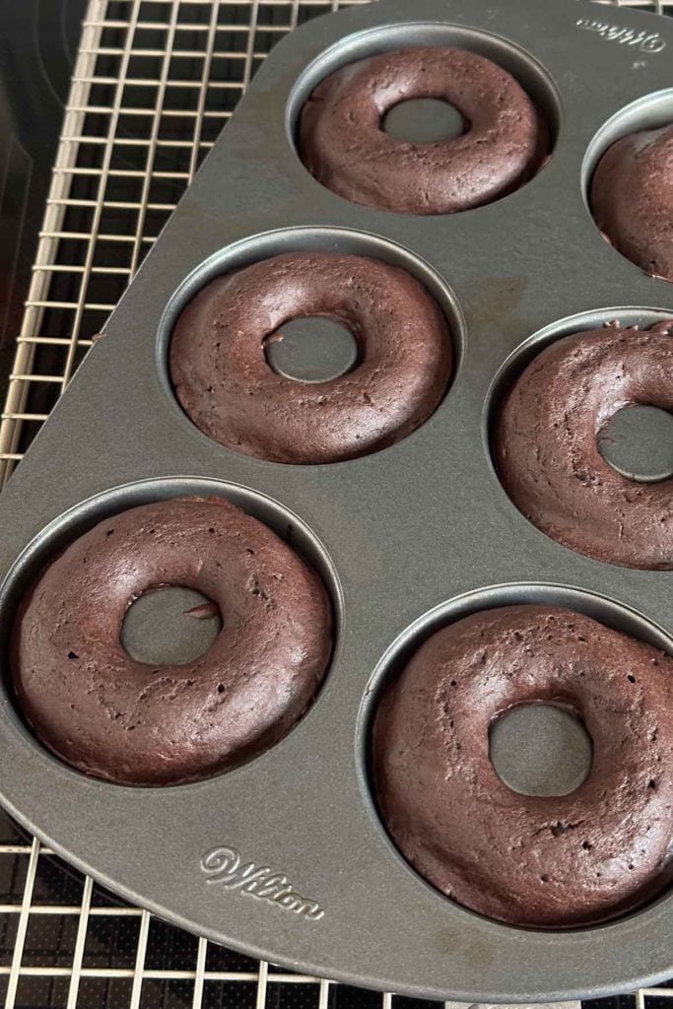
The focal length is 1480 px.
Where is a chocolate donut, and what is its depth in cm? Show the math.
Pixel: (181, 698)
Edges: (18, 698), (324, 591)
Apparent span = sqrt((324 - 18)^2 + (698 - 591)^2) = 324 px
Actual span ≈ 7.8 cm
Distance = focal length * actual span / apparent span = 1480 * 7.8 / 324 = 35.6 cm
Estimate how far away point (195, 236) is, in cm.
42.3
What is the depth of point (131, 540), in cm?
36.8
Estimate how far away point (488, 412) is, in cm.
39.6
